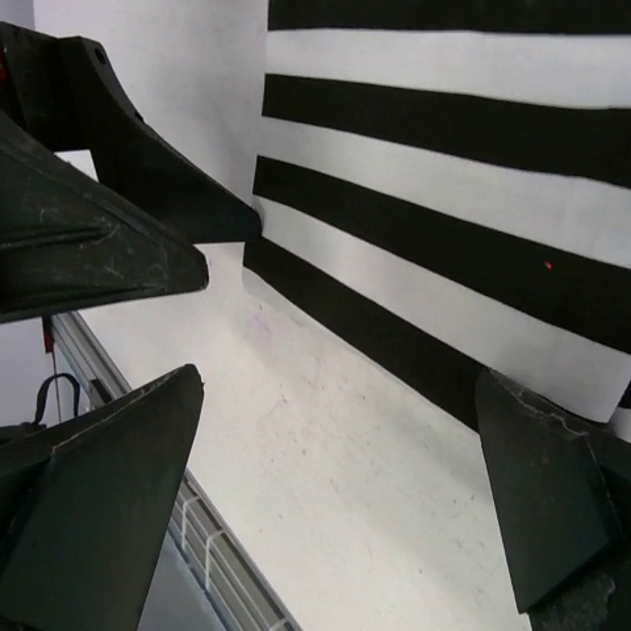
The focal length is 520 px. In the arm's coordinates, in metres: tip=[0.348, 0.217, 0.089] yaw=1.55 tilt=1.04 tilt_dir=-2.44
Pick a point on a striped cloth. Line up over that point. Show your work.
Striped cloth: at (497, 184)
Spot straight below the gripper: (475, 347)
Offset right in the picture ≈ 0.008 m
Offset up in the picture ≈ 0.058 m
Picture right, in the arm's axes = (cos(yaw), sin(yaw)) = (cos(1.55), sin(1.55)) = (0.021, 1.000)
Picture up, in the arm's axes = (-sin(yaw), cos(yaw)) = (-1.000, 0.021)
Move = offset right × picture right + offset up × picture up = 0.008 × (0.021, 1.000) + 0.058 × (-1.000, 0.021) = (-0.058, 0.009) m
Goal = tip + move = (0.348, 0.217) + (-0.058, 0.009) = (0.290, 0.226) m
Length of the move = √((-0.058)² + 0.009²) = 0.059 m
Already lined up (within 0.02 m)? 0.059 ≥ 0.02, so no
